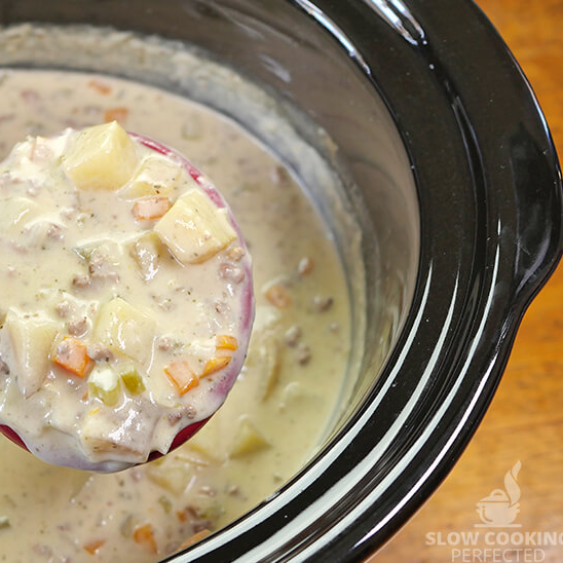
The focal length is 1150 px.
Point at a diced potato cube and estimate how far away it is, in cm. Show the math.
Position in the image: (29, 348)
Edges: (26, 315), (34, 392)
Size in the image = √((34 - 26)² + (392 - 315)²) = 77 px
Physical size ≈ 2.1 cm
Depth = focal length × physical size / size in the image = 1150 × 2.1 / 77 = 31.4 cm
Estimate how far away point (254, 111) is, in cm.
42.8
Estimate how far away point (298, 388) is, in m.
0.384
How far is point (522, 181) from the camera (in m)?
0.322
